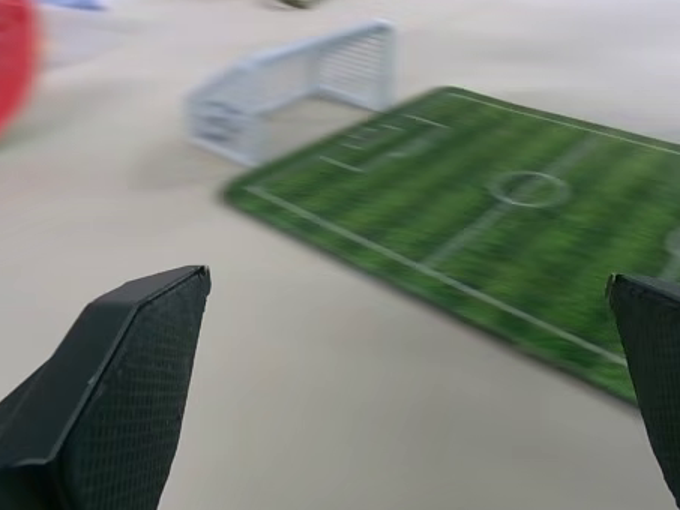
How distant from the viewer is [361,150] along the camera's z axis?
321mm

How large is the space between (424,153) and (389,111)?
2.50 inches

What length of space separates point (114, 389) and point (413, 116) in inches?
12.50

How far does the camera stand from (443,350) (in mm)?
194

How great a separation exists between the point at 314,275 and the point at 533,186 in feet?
0.390

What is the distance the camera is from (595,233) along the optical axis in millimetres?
243

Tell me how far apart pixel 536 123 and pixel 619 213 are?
0.354ft

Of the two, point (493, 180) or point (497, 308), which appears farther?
point (493, 180)

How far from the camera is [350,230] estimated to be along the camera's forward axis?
25.4cm

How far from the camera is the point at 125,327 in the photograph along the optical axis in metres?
0.072

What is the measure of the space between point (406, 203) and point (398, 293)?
0.064 meters

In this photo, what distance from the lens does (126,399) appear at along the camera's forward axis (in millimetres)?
69

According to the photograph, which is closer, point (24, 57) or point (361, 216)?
point (361, 216)

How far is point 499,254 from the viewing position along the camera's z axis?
0.764 feet

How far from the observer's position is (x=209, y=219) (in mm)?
272

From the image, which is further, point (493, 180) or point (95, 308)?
point (493, 180)

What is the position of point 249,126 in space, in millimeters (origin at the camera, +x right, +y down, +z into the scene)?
(-46, -66, 308)

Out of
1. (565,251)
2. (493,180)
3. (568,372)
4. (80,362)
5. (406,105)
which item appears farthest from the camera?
(406,105)

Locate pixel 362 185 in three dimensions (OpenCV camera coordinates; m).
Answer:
(0.011, -0.034, 0.288)

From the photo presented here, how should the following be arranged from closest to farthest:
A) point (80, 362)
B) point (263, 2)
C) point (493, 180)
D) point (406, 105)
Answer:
1. point (80, 362)
2. point (493, 180)
3. point (406, 105)
4. point (263, 2)

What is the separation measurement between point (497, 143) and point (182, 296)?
0.872 feet

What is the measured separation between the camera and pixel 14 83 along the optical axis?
34.1 centimetres

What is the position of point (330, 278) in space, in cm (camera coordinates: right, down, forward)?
(-0.3, 0.9, 23.1)
